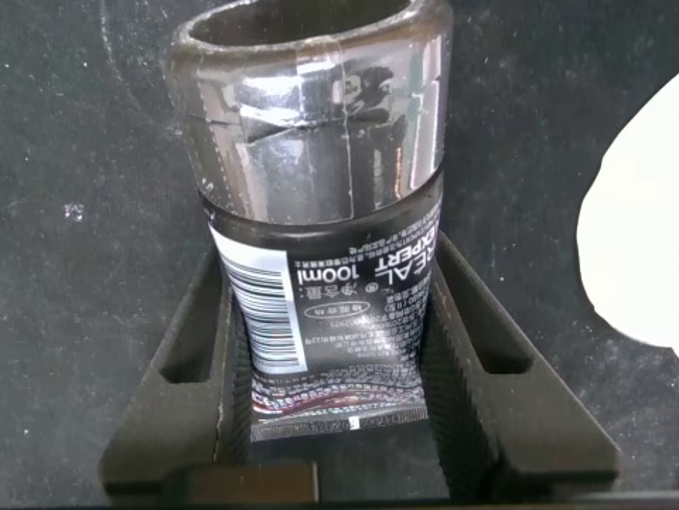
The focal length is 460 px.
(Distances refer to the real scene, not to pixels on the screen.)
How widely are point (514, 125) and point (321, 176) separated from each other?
0.222 ft

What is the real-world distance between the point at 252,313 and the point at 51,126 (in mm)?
62

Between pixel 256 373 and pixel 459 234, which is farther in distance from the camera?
pixel 459 234

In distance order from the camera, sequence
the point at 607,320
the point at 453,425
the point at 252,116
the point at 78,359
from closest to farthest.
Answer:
the point at 252,116, the point at 453,425, the point at 78,359, the point at 607,320

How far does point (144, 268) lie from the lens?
0.114m

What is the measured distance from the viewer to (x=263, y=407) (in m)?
0.104

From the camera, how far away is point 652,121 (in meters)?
0.122

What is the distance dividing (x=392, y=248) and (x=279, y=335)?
0.094ft

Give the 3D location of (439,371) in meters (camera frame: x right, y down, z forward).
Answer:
(0.019, 0.022, 0.090)

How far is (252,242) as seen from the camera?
7.7 centimetres

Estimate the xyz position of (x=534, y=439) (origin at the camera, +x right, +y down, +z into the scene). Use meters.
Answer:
(0.028, 0.027, 0.069)

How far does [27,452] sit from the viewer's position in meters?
0.135

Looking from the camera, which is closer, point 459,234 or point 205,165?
point 205,165

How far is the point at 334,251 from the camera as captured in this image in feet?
0.252

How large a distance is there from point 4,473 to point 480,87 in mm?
183

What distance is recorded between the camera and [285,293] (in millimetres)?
83

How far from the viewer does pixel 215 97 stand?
0.200ft

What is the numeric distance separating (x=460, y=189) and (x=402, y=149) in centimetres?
5.6

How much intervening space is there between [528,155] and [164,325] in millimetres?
105

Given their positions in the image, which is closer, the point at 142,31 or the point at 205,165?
the point at 205,165

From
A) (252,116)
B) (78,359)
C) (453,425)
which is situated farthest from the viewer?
(78,359)

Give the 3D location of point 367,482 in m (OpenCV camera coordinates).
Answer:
(0.010, 0.082, 0.167)

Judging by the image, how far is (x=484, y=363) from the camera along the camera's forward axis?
8.3 cm
